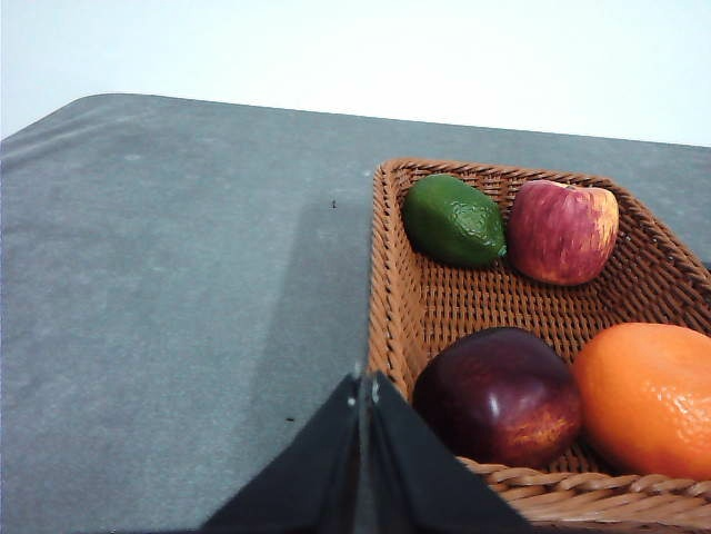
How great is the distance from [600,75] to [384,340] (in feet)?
2.026

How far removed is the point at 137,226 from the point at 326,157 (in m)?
0.229

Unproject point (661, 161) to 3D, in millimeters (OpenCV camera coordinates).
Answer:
(374, -134, 651)

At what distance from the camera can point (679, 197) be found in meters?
0.554

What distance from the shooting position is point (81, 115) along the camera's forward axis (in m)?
0.614

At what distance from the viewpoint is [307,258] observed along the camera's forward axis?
0.386 m

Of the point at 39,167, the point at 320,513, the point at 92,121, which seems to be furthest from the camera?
the point at 92,121

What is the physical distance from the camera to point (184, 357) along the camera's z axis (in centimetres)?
28.8

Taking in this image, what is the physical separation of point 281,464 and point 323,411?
2.1cm

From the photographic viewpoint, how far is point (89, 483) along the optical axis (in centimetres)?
22.0

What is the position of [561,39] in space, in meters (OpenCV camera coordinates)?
(0.246, -0.291, 0.651)

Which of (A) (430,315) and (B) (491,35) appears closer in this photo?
(A) (430,315)

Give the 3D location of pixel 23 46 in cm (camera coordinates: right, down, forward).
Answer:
(-45.6, -29.0, 66.4)

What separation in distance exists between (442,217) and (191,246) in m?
0.191

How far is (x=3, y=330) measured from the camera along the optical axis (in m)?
0.292

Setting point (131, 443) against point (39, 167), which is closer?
point (131, 443)

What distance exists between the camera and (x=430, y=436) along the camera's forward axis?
0.306 ft

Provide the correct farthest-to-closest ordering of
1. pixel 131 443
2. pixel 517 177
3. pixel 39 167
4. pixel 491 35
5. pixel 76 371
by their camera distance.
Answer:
pixel 491 35
pixel 39 167
pixel 517 177
pixel 76 371
pixel 131 443

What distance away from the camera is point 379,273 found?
261 millimetres

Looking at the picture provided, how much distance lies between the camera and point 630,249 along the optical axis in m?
0.349

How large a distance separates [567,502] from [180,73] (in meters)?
0.694

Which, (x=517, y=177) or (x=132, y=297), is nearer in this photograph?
(x=132, y=297)

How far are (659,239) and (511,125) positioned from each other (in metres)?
0.423
